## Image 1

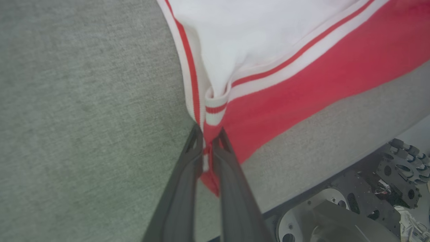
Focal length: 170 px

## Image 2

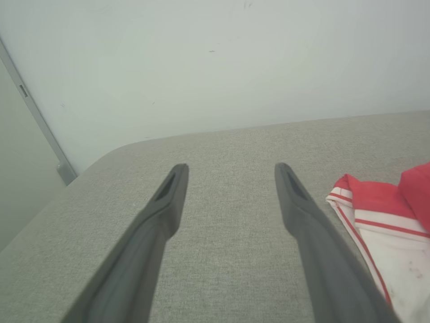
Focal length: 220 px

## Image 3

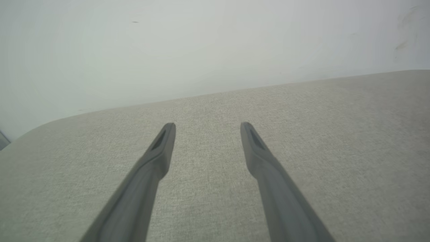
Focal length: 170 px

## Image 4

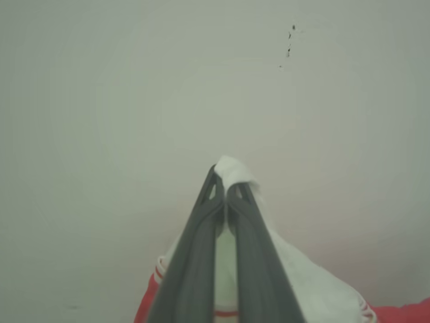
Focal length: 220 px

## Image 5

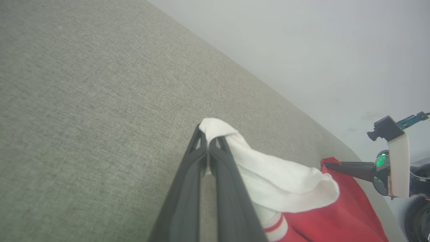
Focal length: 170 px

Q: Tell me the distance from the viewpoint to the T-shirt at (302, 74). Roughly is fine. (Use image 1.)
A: 112 millimetres
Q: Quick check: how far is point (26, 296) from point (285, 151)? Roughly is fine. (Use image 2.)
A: 378 millimetres
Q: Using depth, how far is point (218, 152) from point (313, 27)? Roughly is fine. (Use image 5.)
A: 591 millimetres
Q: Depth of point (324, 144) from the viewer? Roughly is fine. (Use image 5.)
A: 392 millimetres
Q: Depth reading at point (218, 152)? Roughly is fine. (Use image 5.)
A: 81 millimetres
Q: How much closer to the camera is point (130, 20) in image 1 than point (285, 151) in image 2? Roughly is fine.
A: 268 millimetres
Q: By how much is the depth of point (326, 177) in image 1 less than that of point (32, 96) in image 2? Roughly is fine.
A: 618 millimetres
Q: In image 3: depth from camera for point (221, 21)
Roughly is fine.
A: 443 millimetres
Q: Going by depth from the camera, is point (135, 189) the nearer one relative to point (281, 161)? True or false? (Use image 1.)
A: True
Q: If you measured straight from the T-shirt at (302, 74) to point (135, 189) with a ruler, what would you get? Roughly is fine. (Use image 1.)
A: 132 millimetres
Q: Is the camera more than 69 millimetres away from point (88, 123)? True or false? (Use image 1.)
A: True
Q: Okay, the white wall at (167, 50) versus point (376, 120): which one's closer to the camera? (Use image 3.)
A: Point (376, 120)
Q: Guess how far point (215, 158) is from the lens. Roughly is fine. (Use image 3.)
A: 203 millimetres
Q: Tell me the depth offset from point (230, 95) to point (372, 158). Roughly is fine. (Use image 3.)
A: -180 millimetres
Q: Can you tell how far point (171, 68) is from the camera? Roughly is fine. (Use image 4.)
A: 277 millimetres
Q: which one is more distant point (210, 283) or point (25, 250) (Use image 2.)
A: Point (25, 250)
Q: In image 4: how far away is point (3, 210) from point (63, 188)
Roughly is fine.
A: 71 millimetres
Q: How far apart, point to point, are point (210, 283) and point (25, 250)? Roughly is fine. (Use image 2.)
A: 267 millimetres
